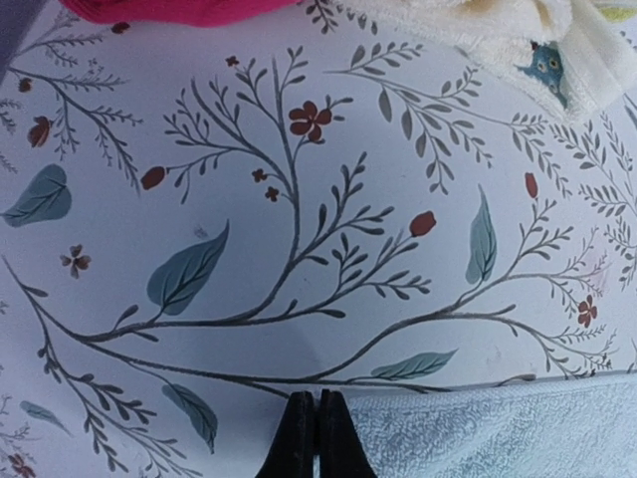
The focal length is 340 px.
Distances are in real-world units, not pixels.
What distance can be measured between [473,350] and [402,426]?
3.6 cm

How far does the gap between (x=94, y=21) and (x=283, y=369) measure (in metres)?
0.132

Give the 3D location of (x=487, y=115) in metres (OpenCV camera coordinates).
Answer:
(0.063, -0.044, 0.108)

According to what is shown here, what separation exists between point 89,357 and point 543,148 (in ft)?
0.597

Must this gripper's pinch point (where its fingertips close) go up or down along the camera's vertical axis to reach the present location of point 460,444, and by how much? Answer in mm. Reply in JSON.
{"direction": "down", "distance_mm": 26}

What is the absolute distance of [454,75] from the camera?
0.351 feet

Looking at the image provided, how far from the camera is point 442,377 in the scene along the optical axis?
0.337 ft

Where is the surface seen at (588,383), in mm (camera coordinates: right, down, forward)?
(127, 69, 111)

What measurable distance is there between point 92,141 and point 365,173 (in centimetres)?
9.0

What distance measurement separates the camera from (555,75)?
0.106 metres

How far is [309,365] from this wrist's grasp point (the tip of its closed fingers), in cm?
1.3

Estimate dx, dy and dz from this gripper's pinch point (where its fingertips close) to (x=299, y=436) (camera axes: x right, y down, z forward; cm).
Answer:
(-0.4, -0.5, -2.5)

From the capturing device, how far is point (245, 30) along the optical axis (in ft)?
0.324

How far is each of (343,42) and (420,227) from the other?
0.067 metres

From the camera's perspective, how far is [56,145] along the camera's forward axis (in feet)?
0.295

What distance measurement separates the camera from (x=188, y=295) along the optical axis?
94 millimetres

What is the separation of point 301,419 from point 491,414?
0.078 m

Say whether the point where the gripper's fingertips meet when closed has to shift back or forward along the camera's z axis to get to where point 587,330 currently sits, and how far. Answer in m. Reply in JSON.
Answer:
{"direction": "forward", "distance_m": 0.018}

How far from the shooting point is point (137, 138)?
9.4cm

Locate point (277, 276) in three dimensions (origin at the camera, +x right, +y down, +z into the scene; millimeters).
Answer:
(-11, 12, 98)

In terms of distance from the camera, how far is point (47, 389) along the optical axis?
8.6 centimetres

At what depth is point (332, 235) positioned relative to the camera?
0.100 metres
